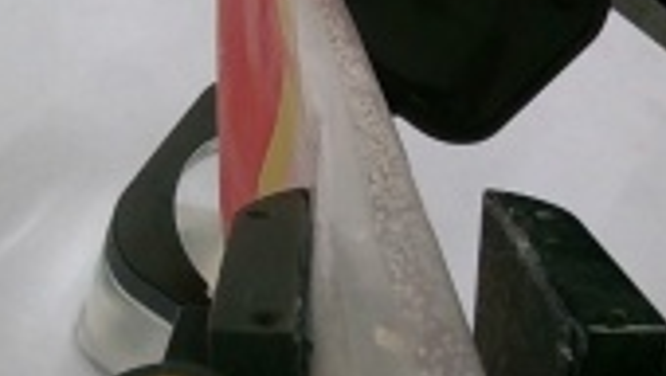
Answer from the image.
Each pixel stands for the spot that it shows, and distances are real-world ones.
Checking: how far is the point at (397, 64) from the point at (381, 327)?
159 mm.

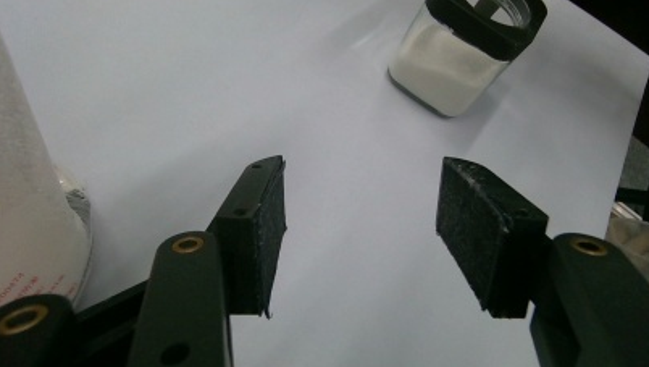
Checking: how far is the point at (205, 34) from the point at (121, 248)?
163 mm.

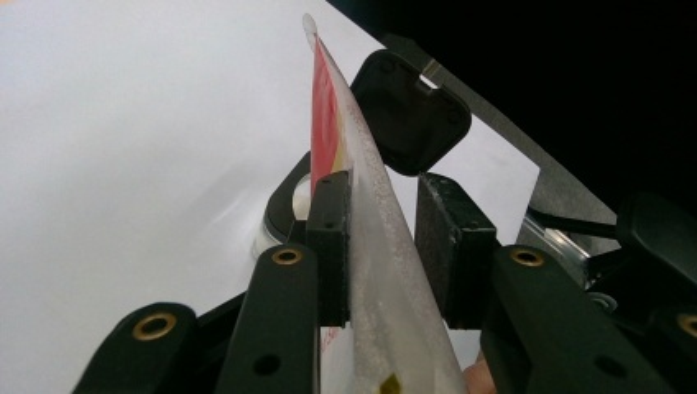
Checking: how far is the point at (71, 105) from the point at (203, 245)?
155 mm.

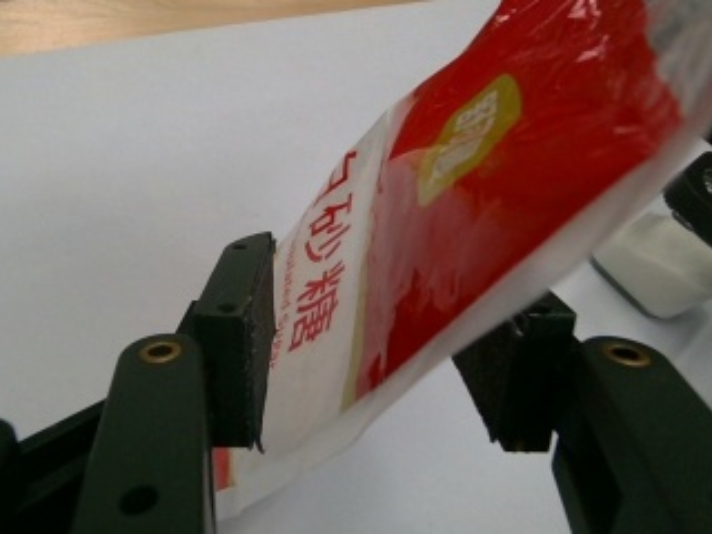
Checking: how far is the point at (230, 212) from the point at (165, 150)?
56 mm.

